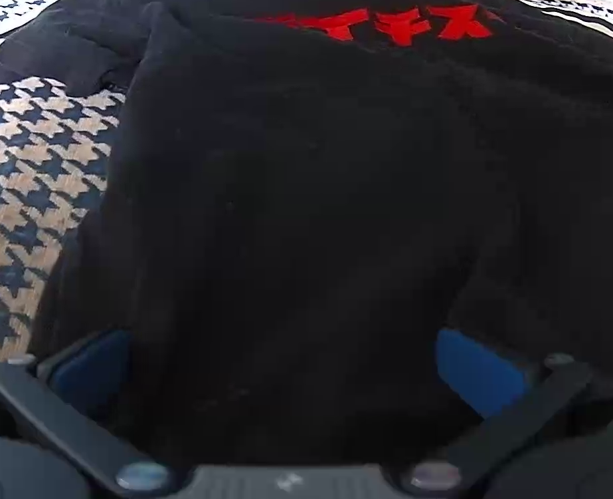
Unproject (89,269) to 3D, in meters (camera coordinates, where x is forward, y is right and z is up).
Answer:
(0.156, -0.073, -0.007)

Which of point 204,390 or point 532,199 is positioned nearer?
point 204,390

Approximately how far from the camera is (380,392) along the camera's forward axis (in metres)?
0.15

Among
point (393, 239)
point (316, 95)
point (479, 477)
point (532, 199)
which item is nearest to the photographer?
point (479, 477)

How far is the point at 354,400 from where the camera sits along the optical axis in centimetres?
14.4

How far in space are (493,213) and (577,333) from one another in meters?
0.06

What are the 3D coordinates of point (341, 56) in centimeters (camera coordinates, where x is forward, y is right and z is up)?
(25.4, 2.0, 10.4)

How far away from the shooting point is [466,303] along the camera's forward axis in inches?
6.50

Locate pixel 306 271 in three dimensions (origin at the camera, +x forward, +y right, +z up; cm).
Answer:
(17.0, 0.0, -0.8)

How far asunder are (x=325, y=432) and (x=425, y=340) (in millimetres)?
46

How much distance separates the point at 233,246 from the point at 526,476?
128 mm

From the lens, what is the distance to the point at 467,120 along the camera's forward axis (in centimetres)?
22.9

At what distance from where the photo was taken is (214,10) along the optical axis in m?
0.29

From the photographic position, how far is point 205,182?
184 millimetres

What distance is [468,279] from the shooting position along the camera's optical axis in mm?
173

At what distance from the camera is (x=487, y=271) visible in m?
0.17

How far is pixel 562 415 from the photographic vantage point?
7.9cm

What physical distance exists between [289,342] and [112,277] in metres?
0.06

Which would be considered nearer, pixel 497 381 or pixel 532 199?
pixel 497 381

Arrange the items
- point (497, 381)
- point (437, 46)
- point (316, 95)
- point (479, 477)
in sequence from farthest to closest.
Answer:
point (437, 46), point (316, 95), point (497, 381), point (479, 477)

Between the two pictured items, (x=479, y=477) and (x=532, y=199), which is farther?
(x=532, y=199)

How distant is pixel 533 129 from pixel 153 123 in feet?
0.61

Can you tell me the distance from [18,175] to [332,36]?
20.2 centimetres
